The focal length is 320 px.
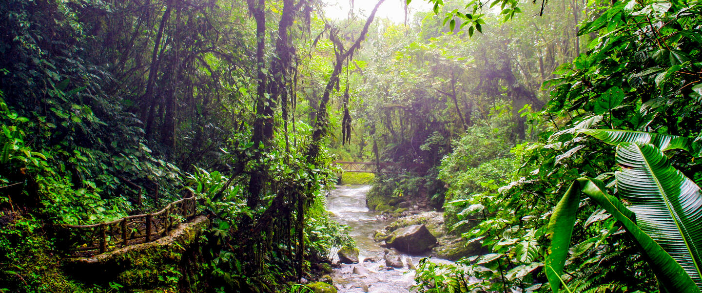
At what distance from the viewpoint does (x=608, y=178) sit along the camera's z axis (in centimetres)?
147

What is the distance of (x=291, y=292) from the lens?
4.56 metres

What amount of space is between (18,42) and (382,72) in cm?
1422

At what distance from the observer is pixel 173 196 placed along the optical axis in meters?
5.91

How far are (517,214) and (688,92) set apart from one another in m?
1.25

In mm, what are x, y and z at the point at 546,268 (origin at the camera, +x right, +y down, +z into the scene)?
(562, 349, 930)

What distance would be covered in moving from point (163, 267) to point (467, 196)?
320 inches

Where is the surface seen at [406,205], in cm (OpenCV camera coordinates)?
(267, 283, 1548)

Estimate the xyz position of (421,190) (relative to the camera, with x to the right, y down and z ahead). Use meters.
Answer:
(3.54, 2.18, 16.16)

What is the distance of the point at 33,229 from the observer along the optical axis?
125 inches

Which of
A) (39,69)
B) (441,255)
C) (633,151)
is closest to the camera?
(633,151)

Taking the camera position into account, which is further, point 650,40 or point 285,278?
point 285,278

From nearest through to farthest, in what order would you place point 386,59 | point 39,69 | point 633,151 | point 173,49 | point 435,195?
point 633,151 < point 39,69 < point 173,49 < point 435,195 < point 386,59

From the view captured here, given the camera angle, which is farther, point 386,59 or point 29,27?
point 386,59

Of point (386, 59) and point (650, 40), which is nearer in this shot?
point (650, 40)

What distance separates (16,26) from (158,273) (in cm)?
428

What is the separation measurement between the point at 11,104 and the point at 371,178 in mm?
22109

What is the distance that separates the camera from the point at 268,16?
6941 mm

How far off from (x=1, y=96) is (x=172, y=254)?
3252 mm

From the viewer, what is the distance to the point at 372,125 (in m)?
18.0

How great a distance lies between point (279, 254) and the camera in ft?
21.9

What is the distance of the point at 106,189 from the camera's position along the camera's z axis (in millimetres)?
5133

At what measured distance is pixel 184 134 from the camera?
22.7 ft
